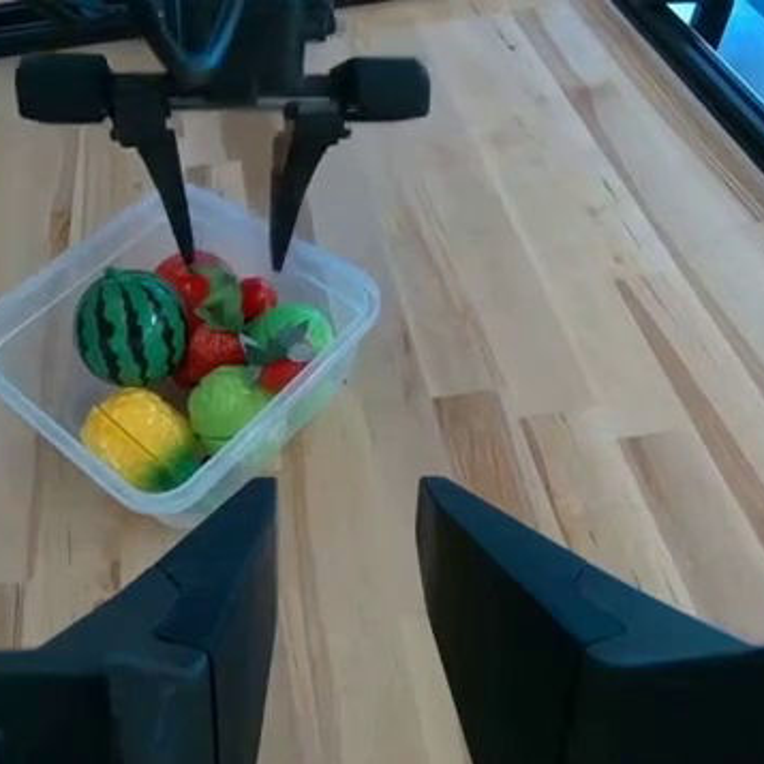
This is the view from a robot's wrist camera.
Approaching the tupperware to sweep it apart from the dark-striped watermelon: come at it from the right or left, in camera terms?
left
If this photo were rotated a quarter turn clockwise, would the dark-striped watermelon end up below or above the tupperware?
above
